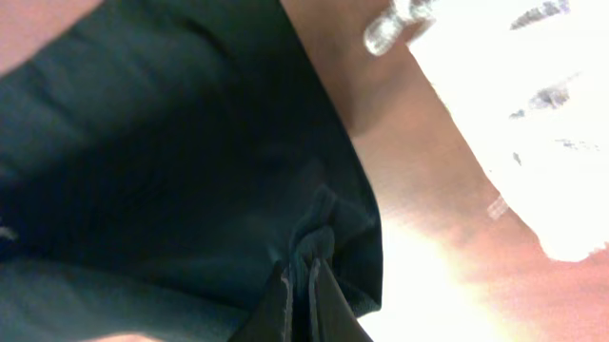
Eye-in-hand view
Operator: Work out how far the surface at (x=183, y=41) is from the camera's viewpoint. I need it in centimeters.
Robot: 26.9 cm
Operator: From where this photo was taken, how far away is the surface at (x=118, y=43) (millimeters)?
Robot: 280 mm
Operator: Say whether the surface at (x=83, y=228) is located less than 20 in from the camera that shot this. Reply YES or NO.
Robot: YES
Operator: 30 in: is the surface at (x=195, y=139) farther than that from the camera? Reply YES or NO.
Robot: NO
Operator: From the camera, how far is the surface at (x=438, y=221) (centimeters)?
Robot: 29.6 cm
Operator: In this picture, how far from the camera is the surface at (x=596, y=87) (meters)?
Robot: 0.216 m
